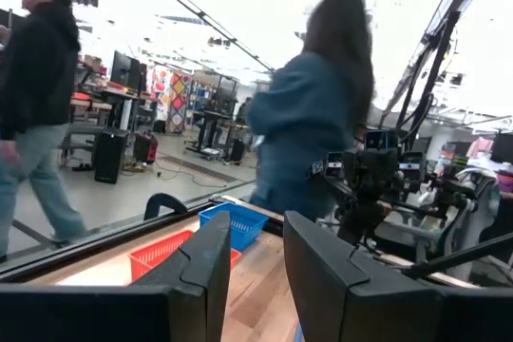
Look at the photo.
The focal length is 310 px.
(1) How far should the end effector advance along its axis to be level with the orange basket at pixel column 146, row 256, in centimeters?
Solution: Measured along the approach axis, the fingertips are short of the orange basket at pixel column 146, row 256 by 28.8 cm.
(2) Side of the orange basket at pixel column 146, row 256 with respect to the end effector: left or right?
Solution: Relative to my fingers, the orange basket at pixel column 146, row 256 is on my left.
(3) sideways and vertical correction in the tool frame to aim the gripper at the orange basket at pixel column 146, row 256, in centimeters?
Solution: The in-plane displacement from the gripper axis to the orange basket at pixel column 146, row 256 amounts to 13.7 cm left and 21.5 cm down.
